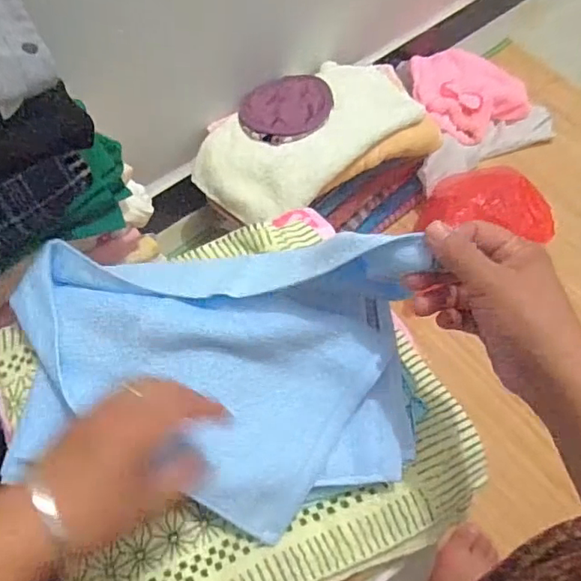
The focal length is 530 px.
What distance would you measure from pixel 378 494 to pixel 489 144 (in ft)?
2.75

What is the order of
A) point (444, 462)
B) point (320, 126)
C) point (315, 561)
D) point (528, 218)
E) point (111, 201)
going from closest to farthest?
point (315, 561)
point (444, 462)
point (111, 201)
point (320, 126)
point (528, 218)

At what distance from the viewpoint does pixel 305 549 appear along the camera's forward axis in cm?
40.7

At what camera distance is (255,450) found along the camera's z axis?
412mm

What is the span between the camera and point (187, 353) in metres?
0.41

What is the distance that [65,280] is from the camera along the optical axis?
0.45m

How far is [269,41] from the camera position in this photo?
92.6cm

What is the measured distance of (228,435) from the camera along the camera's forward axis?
0.41 meters

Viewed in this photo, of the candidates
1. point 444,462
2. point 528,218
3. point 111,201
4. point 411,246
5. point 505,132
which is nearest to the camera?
point 411,246

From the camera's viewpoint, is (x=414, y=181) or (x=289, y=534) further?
(x=414, y=181)

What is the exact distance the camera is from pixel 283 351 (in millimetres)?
426

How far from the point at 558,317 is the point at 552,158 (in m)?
1.00

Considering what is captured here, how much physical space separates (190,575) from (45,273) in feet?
0.93

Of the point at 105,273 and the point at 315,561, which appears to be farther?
the point at 105,273

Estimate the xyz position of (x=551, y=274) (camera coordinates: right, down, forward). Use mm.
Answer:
(158, -9, 337)

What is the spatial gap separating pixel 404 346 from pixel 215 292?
0.20 metres

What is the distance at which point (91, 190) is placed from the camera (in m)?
0.52

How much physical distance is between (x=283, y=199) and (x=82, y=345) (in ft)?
1.33

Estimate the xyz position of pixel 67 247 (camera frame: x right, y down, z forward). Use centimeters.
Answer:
(-20.5, -3.9, 47.0)

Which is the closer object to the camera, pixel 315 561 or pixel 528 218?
pixel 315 561

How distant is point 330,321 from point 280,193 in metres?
0.37

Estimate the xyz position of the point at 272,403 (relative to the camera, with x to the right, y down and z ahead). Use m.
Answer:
(-0.015, 0.093, 0.424)

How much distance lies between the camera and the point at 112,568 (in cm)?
39.0
